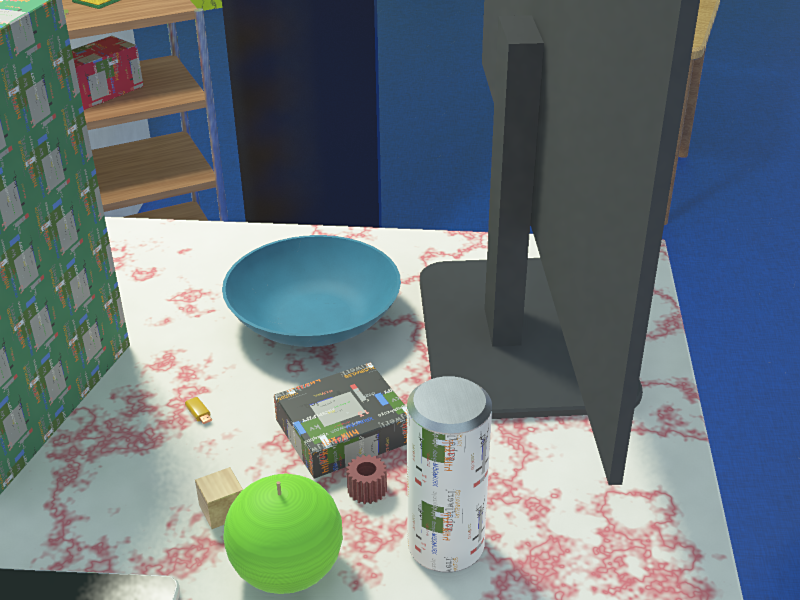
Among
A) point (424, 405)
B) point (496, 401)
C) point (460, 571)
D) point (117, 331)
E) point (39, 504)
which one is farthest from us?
point (117, 331)

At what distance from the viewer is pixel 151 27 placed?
373.5 centimetres

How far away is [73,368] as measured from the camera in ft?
2.74

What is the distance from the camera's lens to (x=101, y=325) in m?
0.86

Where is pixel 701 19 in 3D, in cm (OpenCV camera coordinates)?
(71.5, -66.6, 248.8)

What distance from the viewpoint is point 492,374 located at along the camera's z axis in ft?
2.84

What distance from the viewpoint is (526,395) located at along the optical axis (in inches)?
33.18

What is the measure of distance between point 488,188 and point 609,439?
220.7 centimetres

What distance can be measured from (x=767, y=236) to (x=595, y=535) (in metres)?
2.00

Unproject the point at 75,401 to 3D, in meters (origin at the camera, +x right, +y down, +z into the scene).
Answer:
(-0.262, 0.082, 0.847)

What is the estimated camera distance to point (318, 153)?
220.3 centimetres

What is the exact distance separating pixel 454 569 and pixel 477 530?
33 millimetres

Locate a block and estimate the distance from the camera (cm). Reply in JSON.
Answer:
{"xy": [217, 495], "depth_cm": 73.3}

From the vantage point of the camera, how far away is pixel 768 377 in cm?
212.4

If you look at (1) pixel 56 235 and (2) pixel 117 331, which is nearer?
(1) pixel 56 235

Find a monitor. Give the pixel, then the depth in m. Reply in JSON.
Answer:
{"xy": [581, 209], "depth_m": 0.645}

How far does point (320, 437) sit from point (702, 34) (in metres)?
1.93

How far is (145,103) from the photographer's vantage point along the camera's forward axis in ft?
5.72

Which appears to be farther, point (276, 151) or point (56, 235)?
point (276, 151)
